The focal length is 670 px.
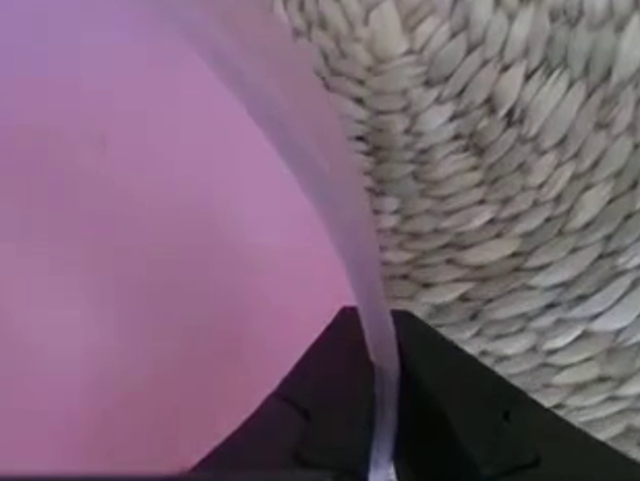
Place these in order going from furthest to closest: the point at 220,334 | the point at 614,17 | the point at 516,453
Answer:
1. the point at 220,334
2. the point at 614,17
3. the point at 516,453

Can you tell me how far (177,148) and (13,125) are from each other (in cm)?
3.5

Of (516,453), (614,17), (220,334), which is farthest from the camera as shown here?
(220,334)

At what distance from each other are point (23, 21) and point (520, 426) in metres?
0.104

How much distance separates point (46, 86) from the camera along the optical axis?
0.408 ft

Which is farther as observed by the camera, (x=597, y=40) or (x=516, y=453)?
(x=597, y=40)

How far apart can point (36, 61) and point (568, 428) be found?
0.352 ft

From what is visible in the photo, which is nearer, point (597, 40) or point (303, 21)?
point (597, 40)

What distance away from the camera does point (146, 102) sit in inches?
4.77

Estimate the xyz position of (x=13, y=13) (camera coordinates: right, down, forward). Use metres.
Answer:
(-0.054, -0.040, 0.115)

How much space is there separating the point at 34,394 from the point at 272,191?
73 mm

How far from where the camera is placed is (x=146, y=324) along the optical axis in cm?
14.2

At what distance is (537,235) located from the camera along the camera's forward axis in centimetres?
12.7

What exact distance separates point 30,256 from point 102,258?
0.056ft

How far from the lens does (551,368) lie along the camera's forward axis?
0.432ft

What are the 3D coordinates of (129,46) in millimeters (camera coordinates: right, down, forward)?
(-33, -33, 114)

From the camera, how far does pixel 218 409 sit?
13.6 cm

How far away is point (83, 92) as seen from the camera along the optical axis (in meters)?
0.123

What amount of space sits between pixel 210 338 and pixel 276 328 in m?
0.017

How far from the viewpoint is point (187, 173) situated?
12.7 centimetres

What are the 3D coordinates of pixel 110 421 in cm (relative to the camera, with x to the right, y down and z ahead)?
(-4.5, 3.8, 14.3)

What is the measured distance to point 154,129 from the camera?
124mm
